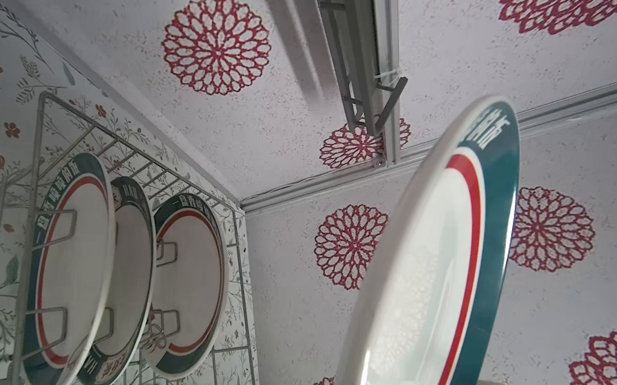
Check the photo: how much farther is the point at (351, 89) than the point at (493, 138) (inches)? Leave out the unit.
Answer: 13
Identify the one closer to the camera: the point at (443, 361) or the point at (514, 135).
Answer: point at (514, 135)
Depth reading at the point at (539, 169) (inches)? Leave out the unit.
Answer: 31
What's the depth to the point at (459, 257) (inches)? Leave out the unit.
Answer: 8
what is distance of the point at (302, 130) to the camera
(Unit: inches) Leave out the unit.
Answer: 28
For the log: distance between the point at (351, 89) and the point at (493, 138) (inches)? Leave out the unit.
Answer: 14
